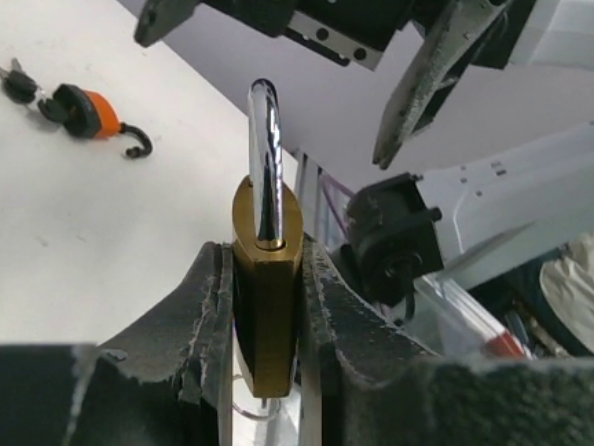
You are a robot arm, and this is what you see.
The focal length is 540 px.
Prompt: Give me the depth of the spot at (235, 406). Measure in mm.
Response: 369 mm

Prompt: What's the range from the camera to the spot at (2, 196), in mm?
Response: 329 mm

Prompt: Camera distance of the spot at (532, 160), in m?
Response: 0.437 m

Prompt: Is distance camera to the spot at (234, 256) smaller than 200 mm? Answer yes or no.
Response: Yes

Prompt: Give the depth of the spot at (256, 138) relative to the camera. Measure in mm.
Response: 113 mm

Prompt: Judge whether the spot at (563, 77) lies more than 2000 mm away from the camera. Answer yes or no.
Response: No

